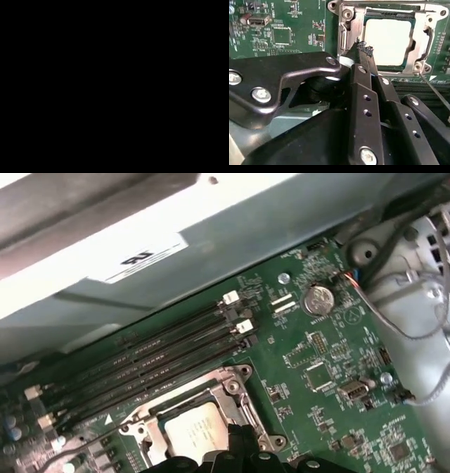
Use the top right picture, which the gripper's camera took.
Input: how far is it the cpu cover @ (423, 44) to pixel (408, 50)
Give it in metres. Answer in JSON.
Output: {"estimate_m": 0.014}
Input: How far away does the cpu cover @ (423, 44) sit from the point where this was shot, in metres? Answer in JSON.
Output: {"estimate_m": 0.177}
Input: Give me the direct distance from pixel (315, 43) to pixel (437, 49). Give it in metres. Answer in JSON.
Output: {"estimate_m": 0.114}
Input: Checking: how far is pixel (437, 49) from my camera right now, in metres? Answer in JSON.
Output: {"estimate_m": 0.191}
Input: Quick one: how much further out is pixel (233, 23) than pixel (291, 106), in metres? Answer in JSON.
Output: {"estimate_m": 0.078}
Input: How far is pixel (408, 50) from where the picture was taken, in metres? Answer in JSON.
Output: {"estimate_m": 0.184}
